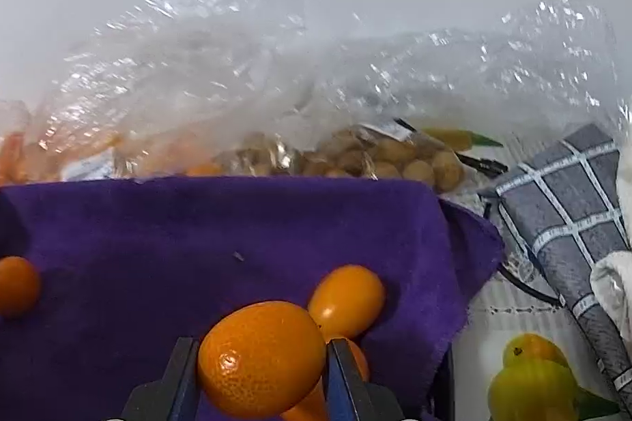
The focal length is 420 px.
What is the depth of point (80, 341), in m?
0.221
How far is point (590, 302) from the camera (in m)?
0.154
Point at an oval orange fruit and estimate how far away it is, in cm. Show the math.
Location: (346, 301)
Edges: (323, 279), (371, 327)
Size in the image = sqrt((371 - 323)^2 + (327 - 279)^2) = 68 px
Actual size ≈ 3.2 cm
Depth = focal length * actual size / size in the image = 420 * 3.2 / 68 = 19.8 cm
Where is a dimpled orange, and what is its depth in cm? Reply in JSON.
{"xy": [261, 359], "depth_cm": 10.4}
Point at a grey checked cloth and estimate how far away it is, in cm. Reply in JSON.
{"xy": [588, 256], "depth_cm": 17.1}
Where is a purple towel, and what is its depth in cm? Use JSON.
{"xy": [152, 243], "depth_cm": 27.2}
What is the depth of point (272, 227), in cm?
25.6
